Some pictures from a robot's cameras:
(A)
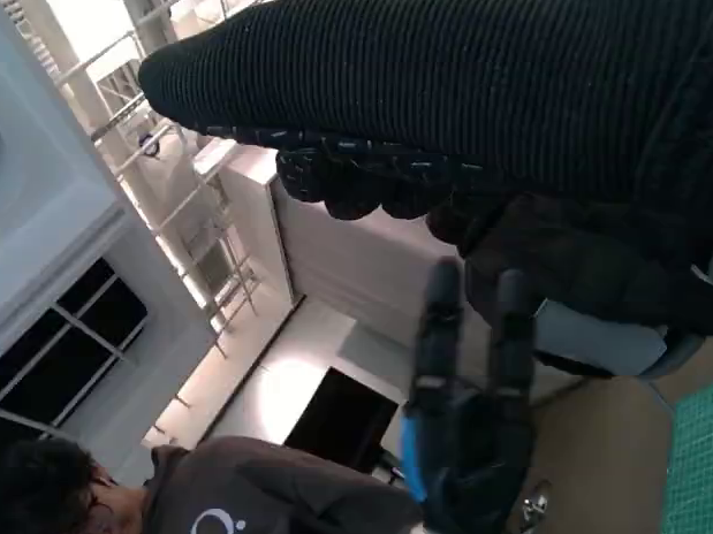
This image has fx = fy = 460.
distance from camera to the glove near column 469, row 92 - 6.2 centimeters
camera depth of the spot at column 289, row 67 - 7.0 centimeters
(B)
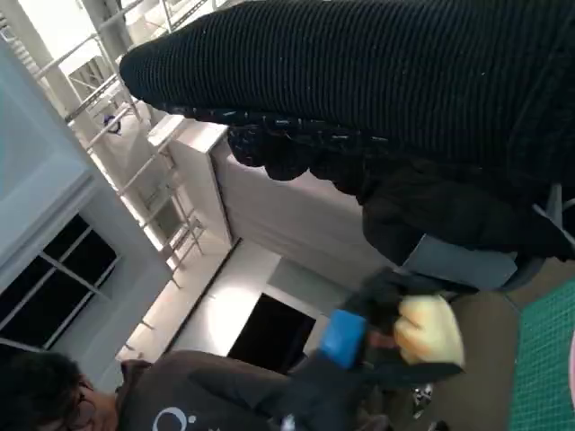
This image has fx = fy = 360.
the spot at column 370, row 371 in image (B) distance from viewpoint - 29.3 centimeters
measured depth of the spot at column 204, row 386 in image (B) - 65.8 centimeters
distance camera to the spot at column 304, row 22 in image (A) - 6.9 centimeters
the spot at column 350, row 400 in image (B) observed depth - 28.7 centimeters
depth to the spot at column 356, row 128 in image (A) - 7.1 centimeters
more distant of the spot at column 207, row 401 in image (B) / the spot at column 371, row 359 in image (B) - The spot at column 207, row 401 in image (B)
